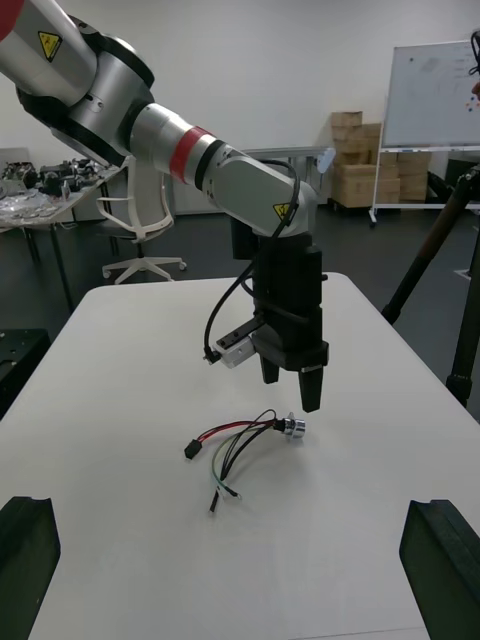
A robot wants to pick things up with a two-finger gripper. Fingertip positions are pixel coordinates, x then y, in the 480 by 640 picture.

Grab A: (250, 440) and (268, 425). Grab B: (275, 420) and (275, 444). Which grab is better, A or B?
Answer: B

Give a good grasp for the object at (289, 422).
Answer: [[245, 433], [308, 432]]

